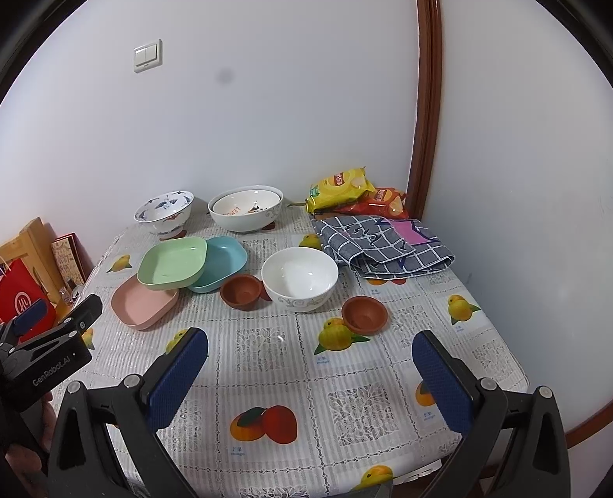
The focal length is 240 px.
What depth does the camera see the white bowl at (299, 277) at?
The camera is separated from the white bowl at (299, 277) by 431 mm.
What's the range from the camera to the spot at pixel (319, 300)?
The camera sees the spot at pixel (319, 300) at a depth of 348 mm.
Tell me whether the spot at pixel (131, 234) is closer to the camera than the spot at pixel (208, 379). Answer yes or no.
No.
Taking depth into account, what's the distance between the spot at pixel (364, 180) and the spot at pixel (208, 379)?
In the real scene, the spot at pixel (364, 180) and the spot at pixel (208, 379) are separated by 545 mm, point to point.
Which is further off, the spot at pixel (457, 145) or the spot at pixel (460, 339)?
Between the spot at pixel (457, 145) and the spot at pixel (460, 339), the more distant from the lens is the spot at pixel (457, 145).
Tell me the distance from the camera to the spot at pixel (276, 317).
The z-distance from the camera to the spot at pixel (276, 317) is 376 mm.
